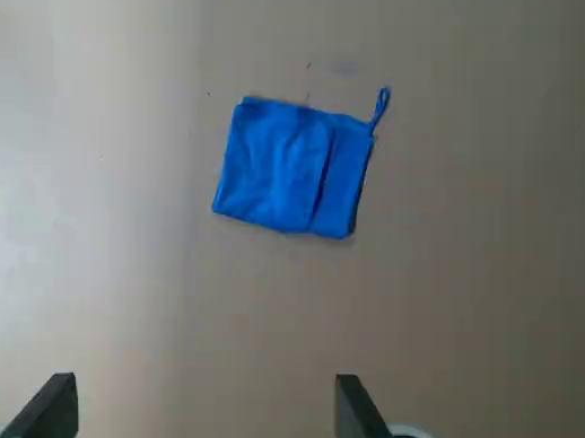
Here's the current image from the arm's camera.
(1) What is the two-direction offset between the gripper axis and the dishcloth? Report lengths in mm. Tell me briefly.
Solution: Slide 81 mm right and 82 mm up.
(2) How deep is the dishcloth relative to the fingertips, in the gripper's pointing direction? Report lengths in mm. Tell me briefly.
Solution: Close to 385 mm.
